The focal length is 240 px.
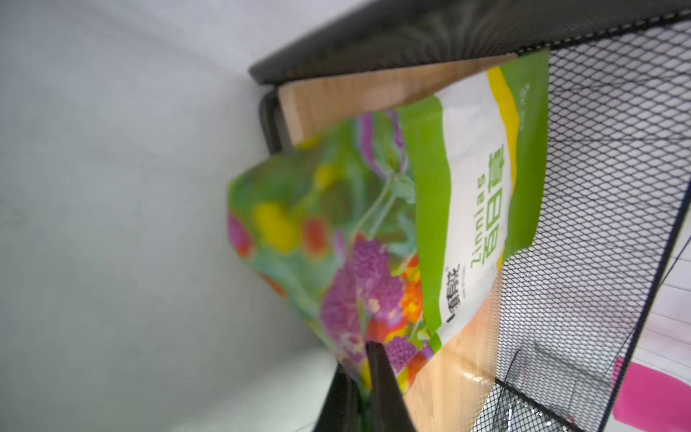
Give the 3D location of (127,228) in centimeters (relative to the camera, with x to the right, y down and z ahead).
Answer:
(-5.7, 0.3, 6.2)

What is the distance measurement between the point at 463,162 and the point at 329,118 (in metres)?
0.066

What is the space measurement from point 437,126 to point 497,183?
72 millimetres

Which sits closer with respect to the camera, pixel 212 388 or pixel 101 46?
pixel 101 46

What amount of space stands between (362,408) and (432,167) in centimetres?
7.9

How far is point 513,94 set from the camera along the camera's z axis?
0.430ft

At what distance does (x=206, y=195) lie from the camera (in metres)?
0.072

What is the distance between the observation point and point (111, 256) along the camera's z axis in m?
0.061

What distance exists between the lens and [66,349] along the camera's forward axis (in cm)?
6.0

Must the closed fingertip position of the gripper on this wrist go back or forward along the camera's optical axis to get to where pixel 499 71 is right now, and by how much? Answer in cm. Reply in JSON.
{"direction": "forward", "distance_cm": 2.3}

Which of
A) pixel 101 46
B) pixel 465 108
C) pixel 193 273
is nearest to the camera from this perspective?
pixel 101 46

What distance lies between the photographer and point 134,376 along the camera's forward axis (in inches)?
2.87

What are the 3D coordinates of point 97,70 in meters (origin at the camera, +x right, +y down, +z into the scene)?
(-0.055, -0.029, 0.053)

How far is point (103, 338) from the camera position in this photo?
0.214 feet

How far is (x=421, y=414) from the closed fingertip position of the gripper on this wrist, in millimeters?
107

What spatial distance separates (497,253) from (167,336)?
0.601 ft

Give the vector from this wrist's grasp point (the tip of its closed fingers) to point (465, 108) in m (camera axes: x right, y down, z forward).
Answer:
(0.049, -0.093, 0.007)

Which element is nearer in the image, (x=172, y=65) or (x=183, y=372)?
(x=172, y=65)

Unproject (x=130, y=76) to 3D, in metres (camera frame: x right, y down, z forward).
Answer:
(-0.051, -0.030, 0.056)

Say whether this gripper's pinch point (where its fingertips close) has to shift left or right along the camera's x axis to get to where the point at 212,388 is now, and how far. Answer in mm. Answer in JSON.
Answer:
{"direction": "left", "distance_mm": 52}

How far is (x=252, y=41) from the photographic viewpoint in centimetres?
6.9

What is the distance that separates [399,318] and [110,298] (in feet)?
0.313

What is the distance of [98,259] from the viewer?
0.060 metres

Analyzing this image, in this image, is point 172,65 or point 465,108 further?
point 465,108

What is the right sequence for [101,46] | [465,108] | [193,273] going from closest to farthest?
[101,46] < [193,273] < [465,108]

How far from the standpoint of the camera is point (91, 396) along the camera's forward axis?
0.219 feet
